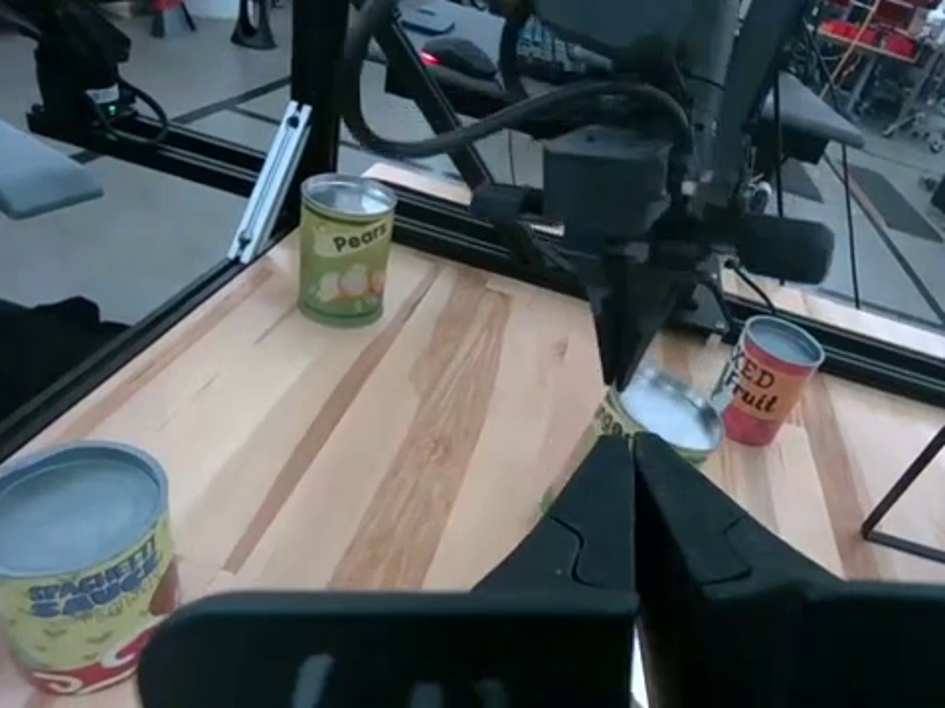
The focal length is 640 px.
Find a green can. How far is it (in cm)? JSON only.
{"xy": [348, 202], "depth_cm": 47.3}
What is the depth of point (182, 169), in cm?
64.6
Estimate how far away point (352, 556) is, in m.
0.350
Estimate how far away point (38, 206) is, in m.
0.655
